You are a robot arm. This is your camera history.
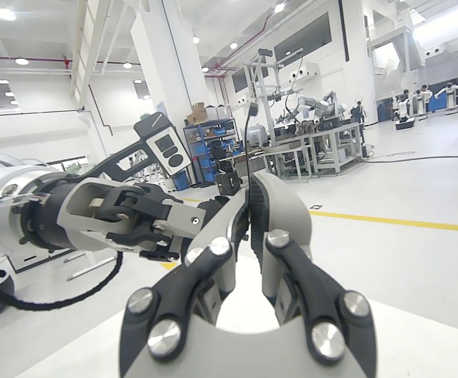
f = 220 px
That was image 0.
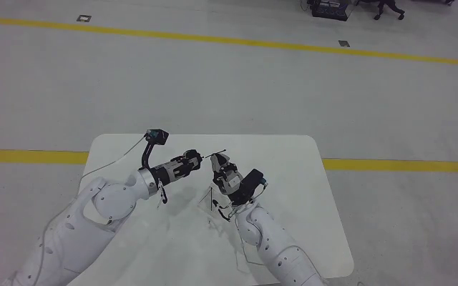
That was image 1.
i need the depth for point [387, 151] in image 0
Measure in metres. ~4.3 m
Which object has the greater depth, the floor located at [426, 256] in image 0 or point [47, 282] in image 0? point [47, 282] in image 0
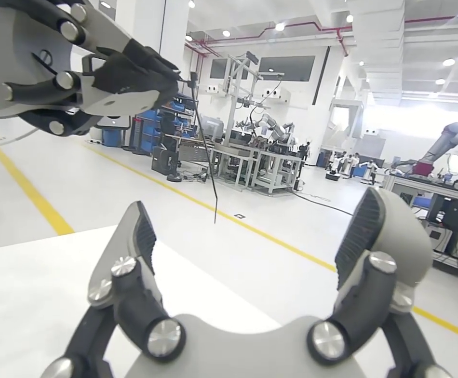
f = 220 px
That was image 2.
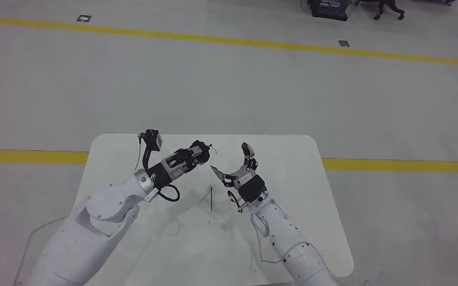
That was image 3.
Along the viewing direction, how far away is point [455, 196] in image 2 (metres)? ~2.2 m
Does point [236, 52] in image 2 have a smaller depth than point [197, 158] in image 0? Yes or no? no
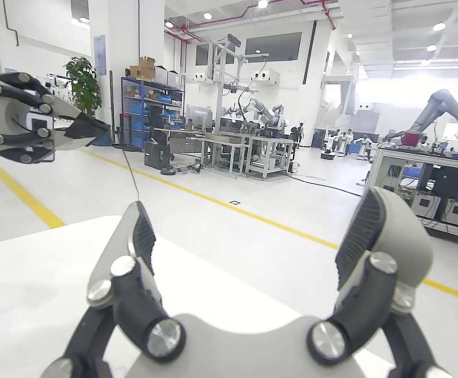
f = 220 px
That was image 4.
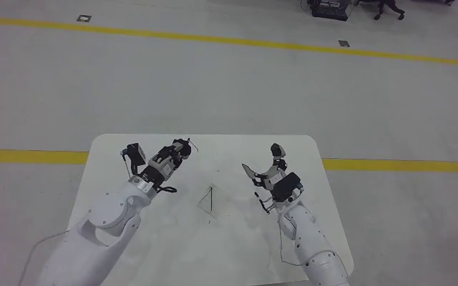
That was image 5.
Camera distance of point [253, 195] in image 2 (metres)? ~3.9 m
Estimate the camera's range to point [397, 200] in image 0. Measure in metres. ~2.2 m
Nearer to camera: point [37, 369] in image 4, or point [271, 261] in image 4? point [37, 369] in image 4
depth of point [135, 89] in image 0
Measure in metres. ~7.7 m
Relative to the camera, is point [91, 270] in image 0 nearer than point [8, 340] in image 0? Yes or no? no
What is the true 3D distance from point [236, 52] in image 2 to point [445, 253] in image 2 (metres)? ~7.6 m
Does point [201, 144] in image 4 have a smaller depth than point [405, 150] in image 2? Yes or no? yes
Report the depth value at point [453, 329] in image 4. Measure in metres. ~1.2 m
